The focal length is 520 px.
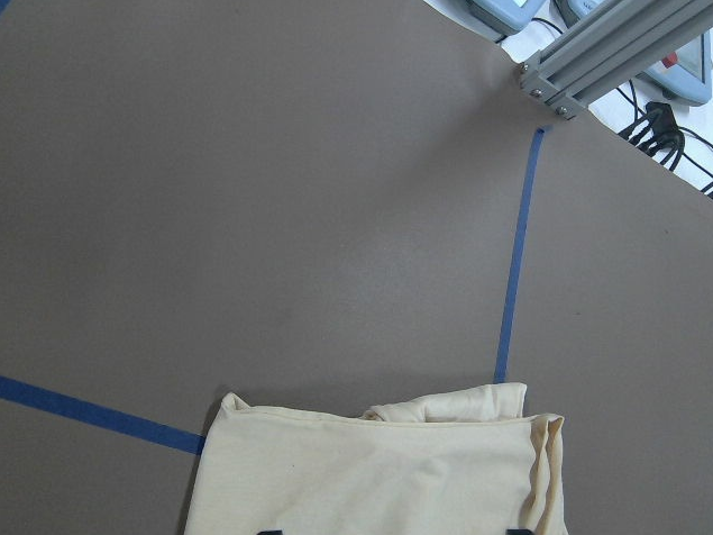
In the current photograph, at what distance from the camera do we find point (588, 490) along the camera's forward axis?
406 millimetres

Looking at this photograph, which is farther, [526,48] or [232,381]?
[526,48]

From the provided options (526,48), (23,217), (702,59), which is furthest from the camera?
(702,59)

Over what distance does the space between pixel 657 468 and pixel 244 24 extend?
1.611 ft

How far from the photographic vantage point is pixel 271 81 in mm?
374

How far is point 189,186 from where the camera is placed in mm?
327

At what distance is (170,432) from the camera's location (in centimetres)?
28.6

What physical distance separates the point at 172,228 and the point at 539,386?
297mm

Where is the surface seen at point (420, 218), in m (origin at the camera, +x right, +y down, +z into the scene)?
(0.049, -0.038, 0.402)

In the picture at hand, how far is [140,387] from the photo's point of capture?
0.934 feet

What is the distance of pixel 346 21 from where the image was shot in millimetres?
420

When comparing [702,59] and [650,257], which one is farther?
[702,59]

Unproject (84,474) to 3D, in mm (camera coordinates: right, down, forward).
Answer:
(-137, 105, 263)

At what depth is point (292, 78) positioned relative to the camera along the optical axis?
0.383m

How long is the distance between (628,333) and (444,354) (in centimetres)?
20.9

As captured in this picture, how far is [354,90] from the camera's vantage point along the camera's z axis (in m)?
0.405

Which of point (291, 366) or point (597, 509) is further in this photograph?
point (597, 509)

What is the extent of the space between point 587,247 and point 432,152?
178mm

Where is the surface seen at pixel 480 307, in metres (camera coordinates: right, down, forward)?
(0.096, 0.031, 0.405)

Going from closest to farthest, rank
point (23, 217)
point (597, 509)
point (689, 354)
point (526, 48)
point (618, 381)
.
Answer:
point (23, 217) → point (597, 509) → point (618, 381) → point (689, 354) → point (526, 48)

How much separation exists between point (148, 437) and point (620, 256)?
1.433 ft

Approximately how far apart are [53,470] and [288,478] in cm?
12.0

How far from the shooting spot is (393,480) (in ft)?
1.085
